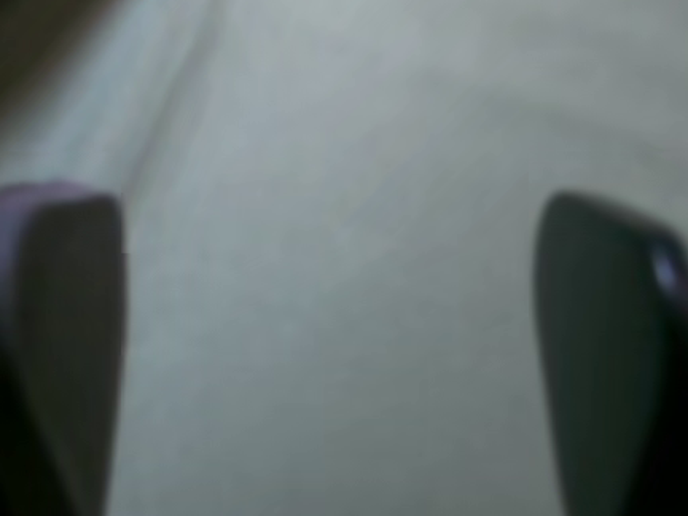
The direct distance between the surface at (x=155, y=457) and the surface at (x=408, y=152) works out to 12 cm.
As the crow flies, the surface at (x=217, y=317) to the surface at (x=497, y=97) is 11 cm.
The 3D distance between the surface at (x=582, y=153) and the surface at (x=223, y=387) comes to 13 cm.
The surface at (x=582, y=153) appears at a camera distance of 27 cm.
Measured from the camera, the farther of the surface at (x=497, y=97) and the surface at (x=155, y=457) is the surface at (x=497, y=97).
